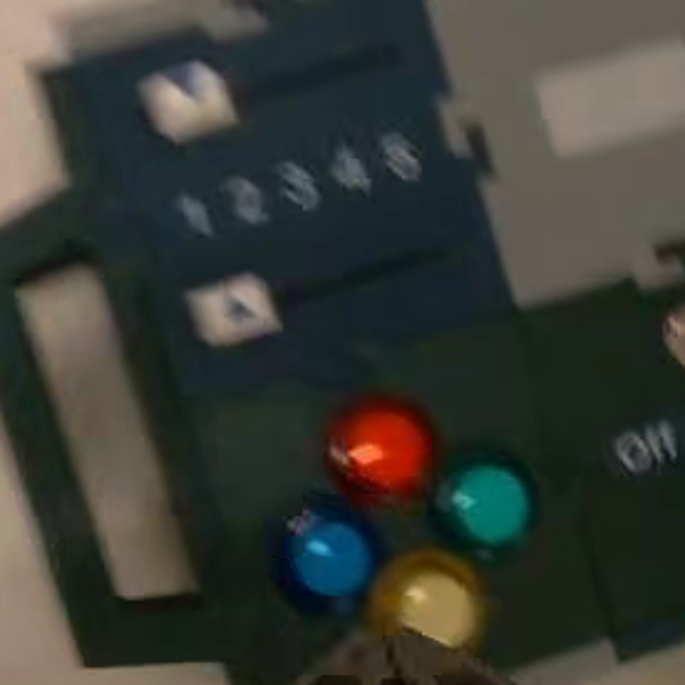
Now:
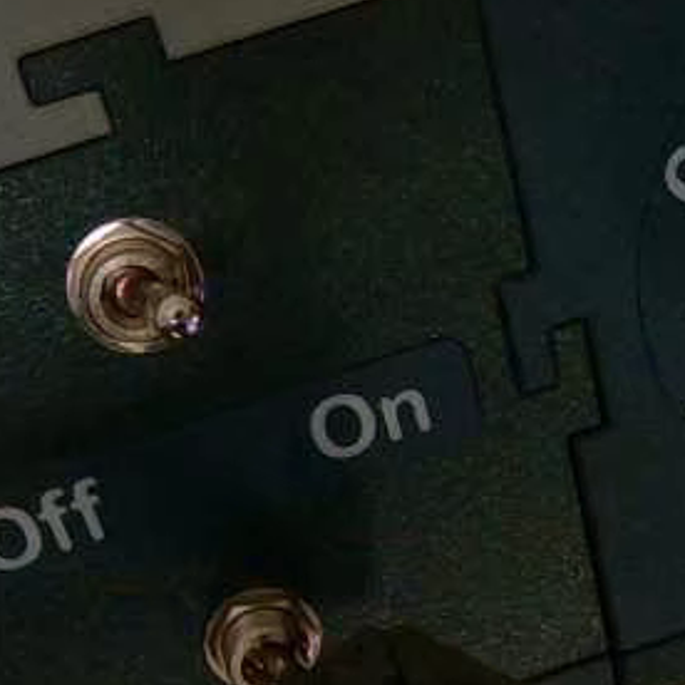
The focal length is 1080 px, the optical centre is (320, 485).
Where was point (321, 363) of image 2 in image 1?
out of view
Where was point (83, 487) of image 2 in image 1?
[664, 425]
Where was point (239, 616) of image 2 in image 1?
out of view
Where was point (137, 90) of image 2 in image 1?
out of view
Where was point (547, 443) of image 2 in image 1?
out of view
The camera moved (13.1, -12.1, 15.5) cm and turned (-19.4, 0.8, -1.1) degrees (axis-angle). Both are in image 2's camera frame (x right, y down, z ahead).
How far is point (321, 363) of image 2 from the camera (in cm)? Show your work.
Same point in image 1: out of view, so can't triangulate
Depth ≈ 14.1 cm
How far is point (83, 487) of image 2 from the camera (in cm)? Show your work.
Same point in image 1: (664, 425)
Lens distortion: small
With the camera's turn undone = (664, 425) rotated by (19.4, -0.8, 1.1) degrees = (679, 44)
Parallax in x = 679 - 83 = 596 px
Pixels from centre = 679 - 320 = 359 px
Depth = (focal length * move right - pixels from centre * move ahead) / parallax = (1080 * 13.1 - 359 * 15.5) / 596 = (14148 - 5564.5) / 596 = 8583.5 / 596 = 14.4 cm
